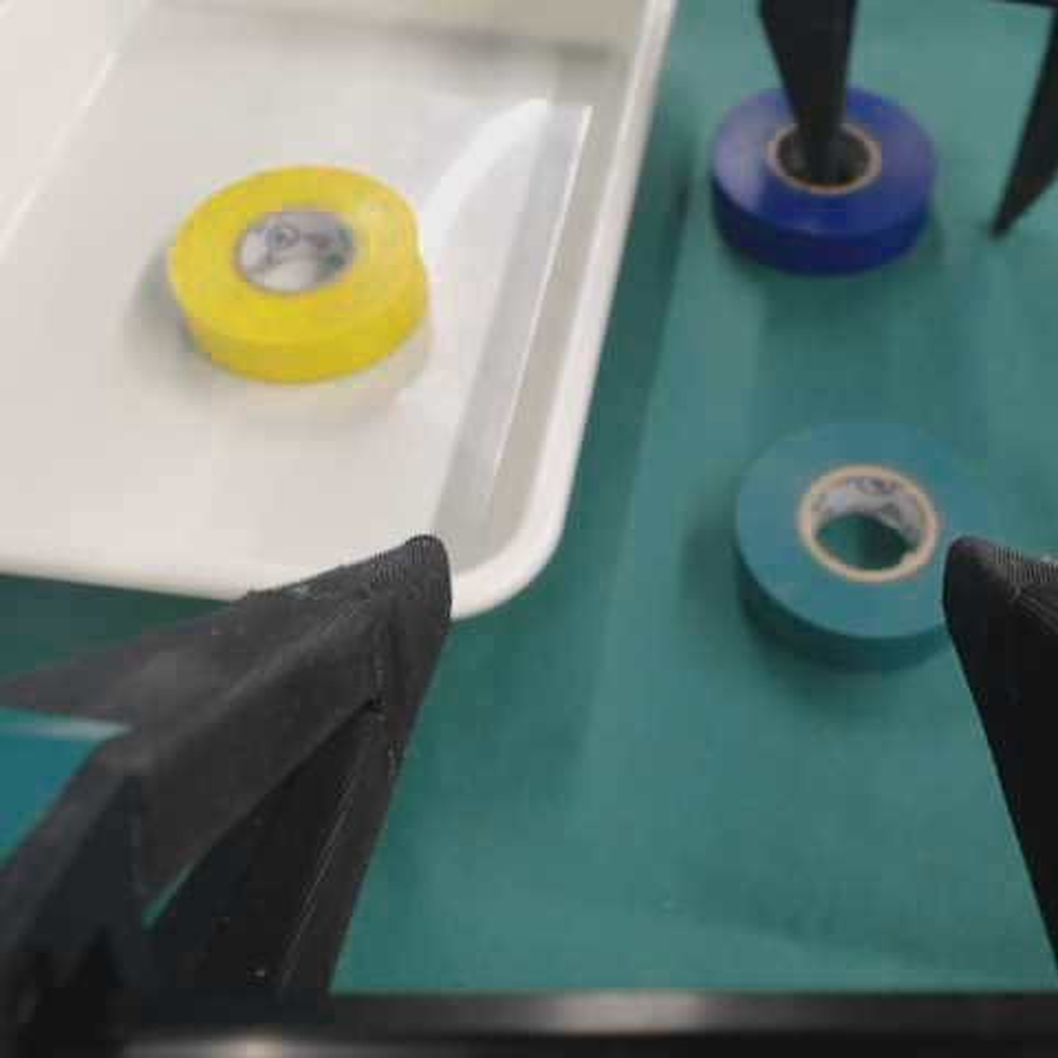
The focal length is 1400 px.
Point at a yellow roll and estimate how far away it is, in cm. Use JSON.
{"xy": [296, 276], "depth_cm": 42.8}
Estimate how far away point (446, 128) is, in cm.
48.9
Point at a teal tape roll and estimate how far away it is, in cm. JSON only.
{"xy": [849, 616], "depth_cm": 36.1}
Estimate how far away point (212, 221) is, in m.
0.43
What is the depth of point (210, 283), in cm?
41.3
